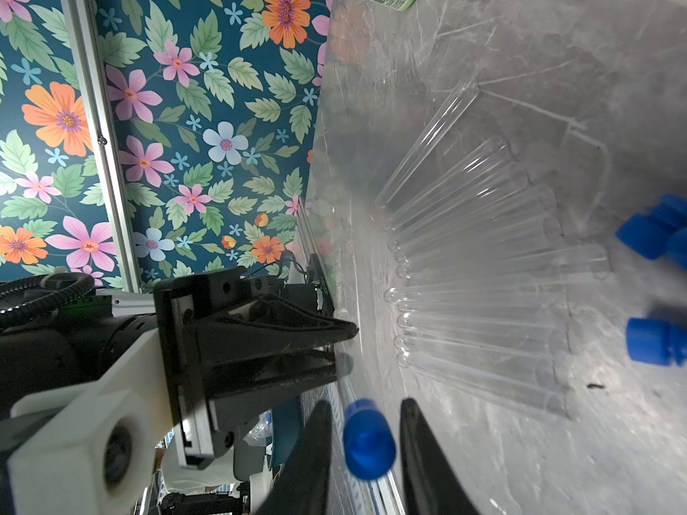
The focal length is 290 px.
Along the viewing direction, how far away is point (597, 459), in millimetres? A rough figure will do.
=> Around 125 millimetres
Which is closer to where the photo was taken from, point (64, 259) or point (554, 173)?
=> Point (554, 173)
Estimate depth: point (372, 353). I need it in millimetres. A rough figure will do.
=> Around 338 millimetres
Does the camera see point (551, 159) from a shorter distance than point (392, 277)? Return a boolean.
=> True
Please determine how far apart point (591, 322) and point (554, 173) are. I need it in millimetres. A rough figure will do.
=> Around 70 millimetres
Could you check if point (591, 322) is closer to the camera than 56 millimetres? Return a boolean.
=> False
